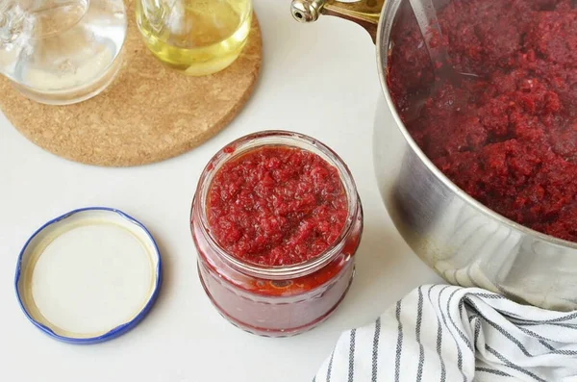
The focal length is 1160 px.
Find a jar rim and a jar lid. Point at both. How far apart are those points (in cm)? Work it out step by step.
Jar rim: at (275, 141), depth ≈ 63.2 cm
Jar lid: at (88, 274), depth ≈ 65.6 cm
Offset in the image plane ≈ 12.9 cm
Depth offset = 65.6 − 63.2 = 2.4 cm
Distance = √(offset in the image plane² + depth offset²) = √(12.9² + 2.4²) = 13.1 cm
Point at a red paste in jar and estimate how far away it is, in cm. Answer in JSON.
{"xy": [277, 206], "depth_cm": 60.8}
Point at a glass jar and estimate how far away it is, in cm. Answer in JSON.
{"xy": [279, 283], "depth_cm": 59.9}
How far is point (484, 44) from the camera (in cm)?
66.5
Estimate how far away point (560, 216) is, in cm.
61.2
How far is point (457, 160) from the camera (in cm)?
62.4
